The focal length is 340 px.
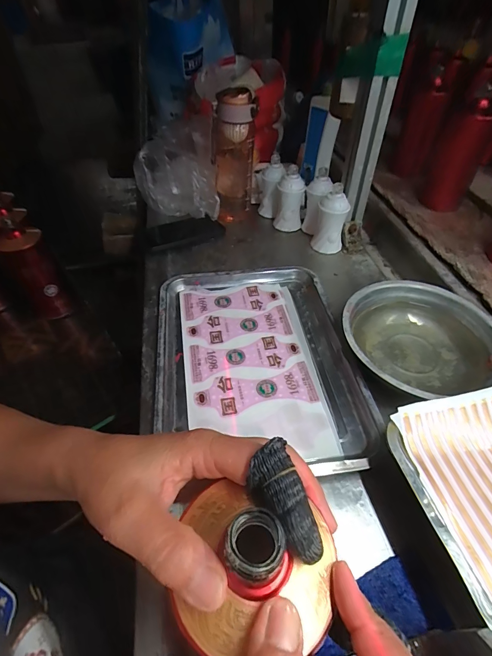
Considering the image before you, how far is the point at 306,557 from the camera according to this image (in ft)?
0.491

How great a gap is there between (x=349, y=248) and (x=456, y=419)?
0.410 metres

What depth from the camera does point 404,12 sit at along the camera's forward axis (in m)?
0.440

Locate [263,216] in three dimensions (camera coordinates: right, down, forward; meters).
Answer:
(0.039, -0.250, 0.752)

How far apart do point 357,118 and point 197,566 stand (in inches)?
25.00

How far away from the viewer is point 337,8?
4.589ft

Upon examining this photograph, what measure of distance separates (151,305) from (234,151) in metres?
0.366

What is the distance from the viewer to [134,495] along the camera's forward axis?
16.5cm

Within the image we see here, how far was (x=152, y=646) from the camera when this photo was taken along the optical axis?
27.7 cm

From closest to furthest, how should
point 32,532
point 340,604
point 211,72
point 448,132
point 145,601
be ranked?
point 340,604, point 145,601, point 32,532, point 448,132, point 211,72

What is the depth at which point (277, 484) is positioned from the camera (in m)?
0.164

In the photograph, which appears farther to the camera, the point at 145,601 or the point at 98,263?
the point at 98,263

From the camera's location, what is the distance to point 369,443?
0.375 metres

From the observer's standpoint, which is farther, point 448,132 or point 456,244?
point 448,132

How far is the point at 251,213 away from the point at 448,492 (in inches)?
23.42

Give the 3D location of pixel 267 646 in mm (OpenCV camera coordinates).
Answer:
(8, 124, 131)

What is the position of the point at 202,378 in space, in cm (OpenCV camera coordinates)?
(-5.7, 6.6, 44.2)

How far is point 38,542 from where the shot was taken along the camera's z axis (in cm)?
34.0

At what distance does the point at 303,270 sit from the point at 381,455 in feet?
1.070

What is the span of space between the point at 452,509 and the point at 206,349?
324 millimetres

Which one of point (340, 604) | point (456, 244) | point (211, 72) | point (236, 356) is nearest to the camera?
point (340, 604)

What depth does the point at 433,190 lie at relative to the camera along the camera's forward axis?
72.4 centimetres

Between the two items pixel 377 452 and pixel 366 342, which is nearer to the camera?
pixel 377 452
